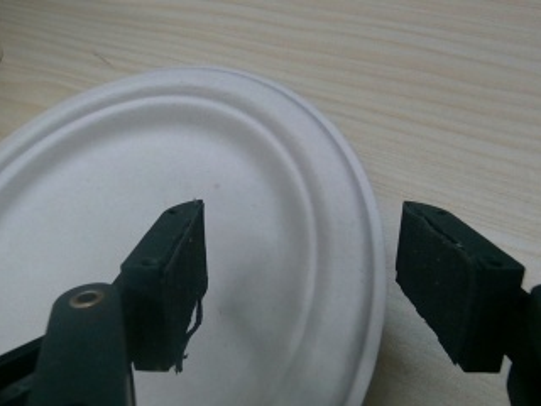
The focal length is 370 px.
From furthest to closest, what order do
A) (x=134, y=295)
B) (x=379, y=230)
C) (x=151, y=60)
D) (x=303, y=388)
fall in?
(x=151, y=60) > (x=379, y=230) > (x=303, y=388) > (x=134, y=295)

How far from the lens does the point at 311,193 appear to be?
131mm

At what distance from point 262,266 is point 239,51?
0.125 metres

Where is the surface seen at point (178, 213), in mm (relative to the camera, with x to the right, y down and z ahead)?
(-22, 3, 88)

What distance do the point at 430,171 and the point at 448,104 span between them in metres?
0.040

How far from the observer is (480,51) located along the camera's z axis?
0.181 metres

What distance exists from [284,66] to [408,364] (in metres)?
0.145

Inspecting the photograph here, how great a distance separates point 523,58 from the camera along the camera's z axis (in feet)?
0.576

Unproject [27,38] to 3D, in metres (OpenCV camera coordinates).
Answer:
(-0.150, -0.102, 0.225)

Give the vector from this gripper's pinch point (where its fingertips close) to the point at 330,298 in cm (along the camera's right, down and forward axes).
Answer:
(0.9, 2.2, -0.3)

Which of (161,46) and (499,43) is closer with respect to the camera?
(499,43)

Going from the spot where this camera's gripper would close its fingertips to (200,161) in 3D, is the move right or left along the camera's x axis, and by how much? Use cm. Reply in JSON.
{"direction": "left", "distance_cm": 3.9}

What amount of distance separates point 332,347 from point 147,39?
0.640ft

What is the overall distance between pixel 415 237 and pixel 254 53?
0.146 metres

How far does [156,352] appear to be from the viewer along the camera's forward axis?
68mm

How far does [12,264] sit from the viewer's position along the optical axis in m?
0.140

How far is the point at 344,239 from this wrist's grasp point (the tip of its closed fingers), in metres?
0.017

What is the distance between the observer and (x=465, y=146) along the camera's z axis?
0.151 m

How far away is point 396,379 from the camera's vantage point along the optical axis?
0.355ft

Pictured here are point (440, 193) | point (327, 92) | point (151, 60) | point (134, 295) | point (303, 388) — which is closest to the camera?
point (134, 295)

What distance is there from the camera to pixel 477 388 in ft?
0.345

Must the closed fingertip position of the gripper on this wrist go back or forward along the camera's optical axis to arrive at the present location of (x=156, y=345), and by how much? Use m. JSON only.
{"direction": "back", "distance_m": 0.045}

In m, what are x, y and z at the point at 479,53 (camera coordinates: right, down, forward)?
(0.103, -0.074, 0.180)

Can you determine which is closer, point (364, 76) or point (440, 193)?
point (440, 193)

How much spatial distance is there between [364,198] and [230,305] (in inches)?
2.27

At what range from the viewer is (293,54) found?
0.629ft
